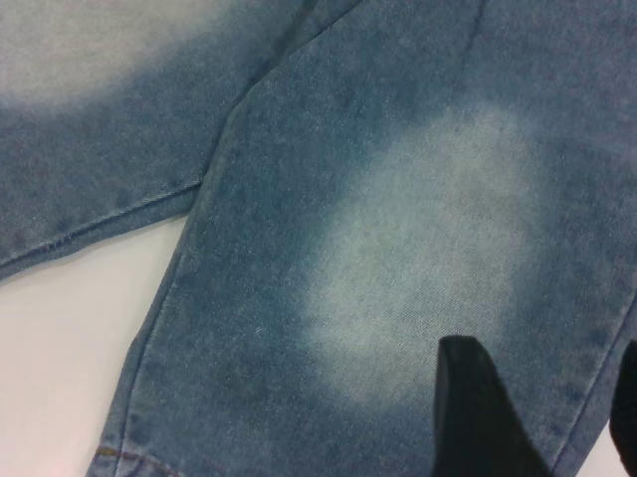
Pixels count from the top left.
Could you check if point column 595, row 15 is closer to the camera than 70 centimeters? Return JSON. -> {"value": true}
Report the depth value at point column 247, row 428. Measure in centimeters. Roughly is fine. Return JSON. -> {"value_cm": 28}
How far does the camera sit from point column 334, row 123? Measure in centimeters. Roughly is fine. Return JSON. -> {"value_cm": 31}
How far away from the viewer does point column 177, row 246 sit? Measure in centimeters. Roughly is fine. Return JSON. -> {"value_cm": 30}
